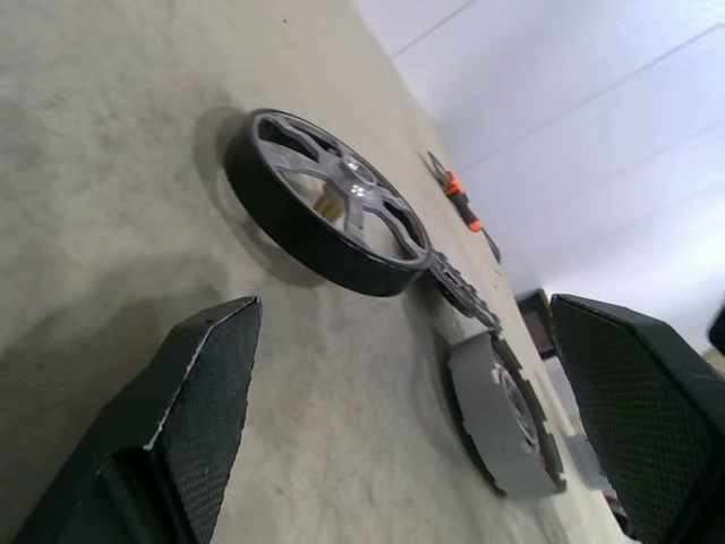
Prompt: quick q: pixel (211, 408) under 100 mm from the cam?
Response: Yep.

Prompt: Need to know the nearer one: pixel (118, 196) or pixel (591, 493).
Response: Pixel (118, 196).

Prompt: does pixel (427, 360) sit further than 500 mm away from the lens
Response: Nope.

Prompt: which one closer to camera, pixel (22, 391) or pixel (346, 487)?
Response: Pixel (22, 391).

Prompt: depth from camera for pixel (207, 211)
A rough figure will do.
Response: 128 mm.

